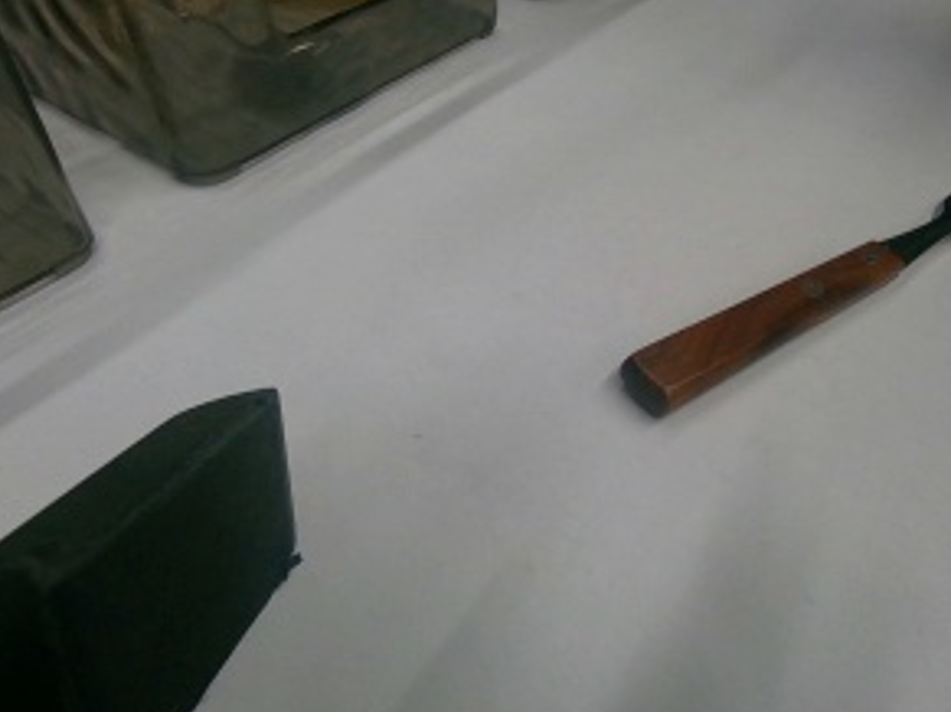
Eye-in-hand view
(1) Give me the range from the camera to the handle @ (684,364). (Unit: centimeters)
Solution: ~16.9 cm
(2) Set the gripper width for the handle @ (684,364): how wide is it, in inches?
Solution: ~0.5 in
